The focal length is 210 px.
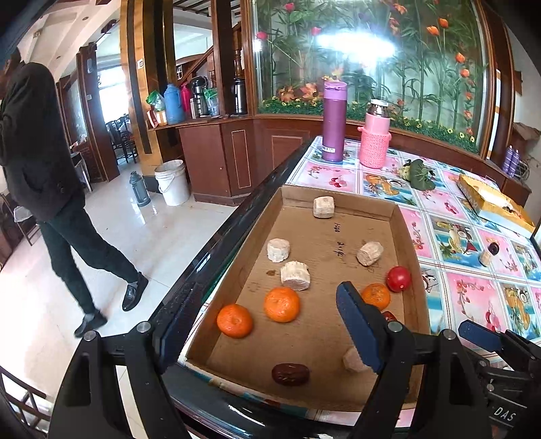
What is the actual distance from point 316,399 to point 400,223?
0.265 m

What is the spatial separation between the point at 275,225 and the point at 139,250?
148.3cm

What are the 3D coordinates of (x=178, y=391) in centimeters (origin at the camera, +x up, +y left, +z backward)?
(-15.5, 8.6, -13.6)

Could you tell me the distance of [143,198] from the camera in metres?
1.859

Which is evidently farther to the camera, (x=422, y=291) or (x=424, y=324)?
(x=422, y=291)

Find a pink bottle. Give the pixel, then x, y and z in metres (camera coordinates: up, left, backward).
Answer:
(374,137), at (0.230, -0.269, -0.446)

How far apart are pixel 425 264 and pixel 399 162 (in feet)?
1.369

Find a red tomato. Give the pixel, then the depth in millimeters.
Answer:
[398, 279], 201 millimeters

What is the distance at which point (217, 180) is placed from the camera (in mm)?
1645

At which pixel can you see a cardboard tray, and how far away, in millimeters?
[404, 236], 252 millimeters

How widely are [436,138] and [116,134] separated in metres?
4.750

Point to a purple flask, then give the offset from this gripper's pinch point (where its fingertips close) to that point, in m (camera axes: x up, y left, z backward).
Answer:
[333,122], offset (0.309, -0.167, -0.342)

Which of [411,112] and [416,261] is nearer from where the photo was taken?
[416,261]

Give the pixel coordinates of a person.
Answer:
[44,169]

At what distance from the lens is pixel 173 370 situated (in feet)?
0.491

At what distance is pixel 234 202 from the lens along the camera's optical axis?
1.733 metres

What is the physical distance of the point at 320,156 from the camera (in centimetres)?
56.0

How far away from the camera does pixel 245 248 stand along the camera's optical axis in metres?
0.243

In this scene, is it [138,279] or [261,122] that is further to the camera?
[261,122]

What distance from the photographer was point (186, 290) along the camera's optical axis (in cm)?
9.7

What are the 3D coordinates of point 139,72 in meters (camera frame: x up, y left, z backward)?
(1.459, 1.227, -1.252)

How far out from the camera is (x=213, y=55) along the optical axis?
112.3cm
